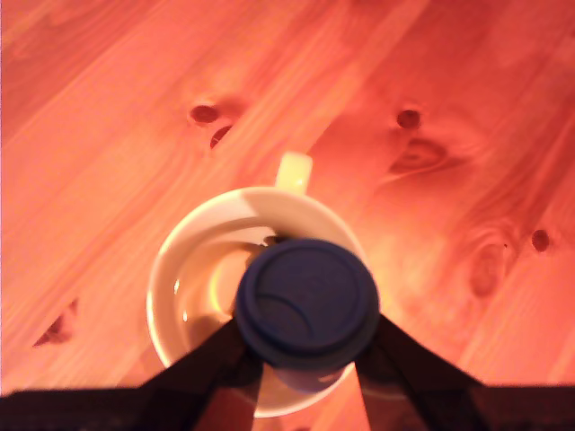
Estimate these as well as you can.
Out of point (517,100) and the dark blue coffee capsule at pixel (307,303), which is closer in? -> The dark blue coffee capsule at pixel (307,303).
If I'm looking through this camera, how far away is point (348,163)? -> 25.2 centimeters.
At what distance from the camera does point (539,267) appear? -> 24.5 centimeters.
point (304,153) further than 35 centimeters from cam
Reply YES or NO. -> NO.
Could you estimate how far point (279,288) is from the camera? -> 10.1 centimeters.
